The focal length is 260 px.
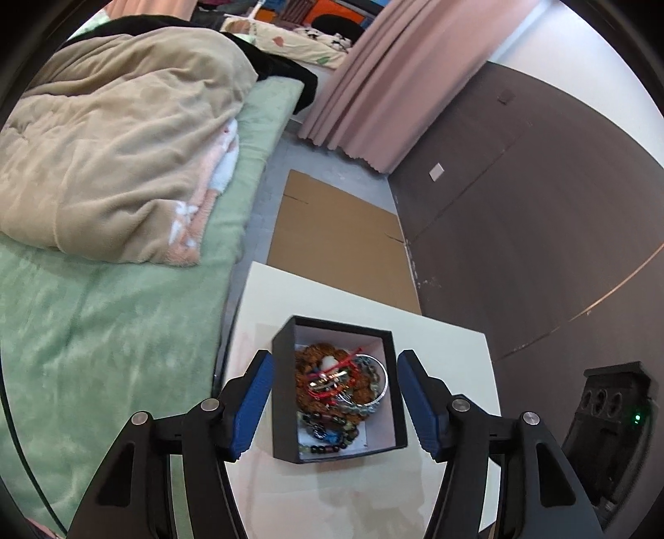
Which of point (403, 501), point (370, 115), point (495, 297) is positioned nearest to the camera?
point (403, 501)

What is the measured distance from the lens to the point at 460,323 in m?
0.89

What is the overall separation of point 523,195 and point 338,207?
0.85 metres

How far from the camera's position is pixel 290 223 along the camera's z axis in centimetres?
100.0

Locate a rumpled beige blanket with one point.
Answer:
(120, 157)

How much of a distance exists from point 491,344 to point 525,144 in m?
0.83

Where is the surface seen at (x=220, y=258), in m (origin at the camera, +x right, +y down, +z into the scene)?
(-0.130, -0.034, 0.270)

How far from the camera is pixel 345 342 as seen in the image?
24.6 centimetres

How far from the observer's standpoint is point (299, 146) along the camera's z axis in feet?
4.53

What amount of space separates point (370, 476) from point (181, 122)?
504 millimetres

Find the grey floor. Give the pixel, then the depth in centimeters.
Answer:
(340,170), 145.1 centimeters

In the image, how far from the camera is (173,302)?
0.21m

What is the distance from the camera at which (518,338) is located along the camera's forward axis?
0.64 metres

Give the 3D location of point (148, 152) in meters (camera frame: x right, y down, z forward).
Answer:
(-0.219, -0.161, 0.210)

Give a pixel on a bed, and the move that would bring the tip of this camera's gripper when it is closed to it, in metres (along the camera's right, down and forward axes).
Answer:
(125, 315), offset (-0.193, -0.010, 0.046)

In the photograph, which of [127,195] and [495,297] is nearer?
[127,195]

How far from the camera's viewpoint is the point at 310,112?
1.21m

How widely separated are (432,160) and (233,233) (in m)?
1.37

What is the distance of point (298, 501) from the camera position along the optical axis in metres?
0.17

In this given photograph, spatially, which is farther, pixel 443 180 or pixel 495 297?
pixel 443 180

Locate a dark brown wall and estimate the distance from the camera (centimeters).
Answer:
[519,215], 72.4 centimeters
